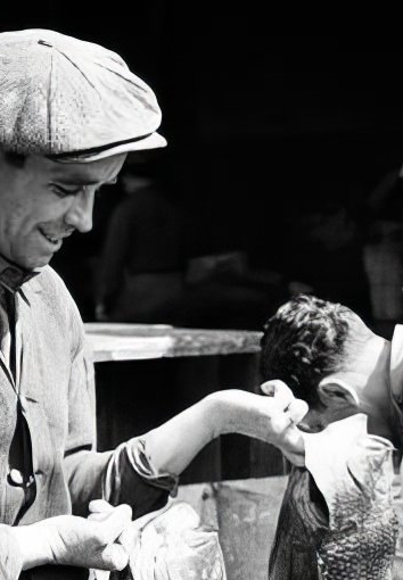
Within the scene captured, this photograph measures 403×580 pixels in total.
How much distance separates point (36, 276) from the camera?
101 inches

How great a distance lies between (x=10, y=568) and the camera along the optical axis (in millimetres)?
2223

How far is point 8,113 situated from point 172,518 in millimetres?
785

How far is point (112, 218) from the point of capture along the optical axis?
9258mm

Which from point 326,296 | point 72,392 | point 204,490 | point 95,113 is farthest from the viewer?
point 326,296

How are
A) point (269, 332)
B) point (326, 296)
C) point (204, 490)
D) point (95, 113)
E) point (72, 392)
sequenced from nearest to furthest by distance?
point (95, 113)
point (72, 392)
point (269, 332)
point (204, 490)
point (326, 296)

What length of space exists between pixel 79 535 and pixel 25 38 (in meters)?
0.85

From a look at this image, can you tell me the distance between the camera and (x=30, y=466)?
7.74ft

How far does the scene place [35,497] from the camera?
239 centimetres

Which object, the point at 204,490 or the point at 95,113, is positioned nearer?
the point at 95,113

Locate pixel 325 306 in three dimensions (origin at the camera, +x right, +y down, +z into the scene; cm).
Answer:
(36, 5, 386)

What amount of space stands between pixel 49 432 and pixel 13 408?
0.42 ft

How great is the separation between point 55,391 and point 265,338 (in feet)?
5.18

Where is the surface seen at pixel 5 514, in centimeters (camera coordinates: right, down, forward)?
(-34, 39, 233)

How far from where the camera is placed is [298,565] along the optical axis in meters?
2.68

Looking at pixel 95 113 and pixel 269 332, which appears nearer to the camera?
pixel 95 113

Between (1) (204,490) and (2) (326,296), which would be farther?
(2) (326,296)

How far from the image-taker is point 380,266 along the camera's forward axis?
27.7ft

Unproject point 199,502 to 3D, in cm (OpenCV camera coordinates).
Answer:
(-1, 92, 574)

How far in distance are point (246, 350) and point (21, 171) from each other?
396 centimetres

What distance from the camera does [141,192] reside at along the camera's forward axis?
30.0 feet

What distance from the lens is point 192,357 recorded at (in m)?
6.03

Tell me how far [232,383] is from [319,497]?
3.56 m
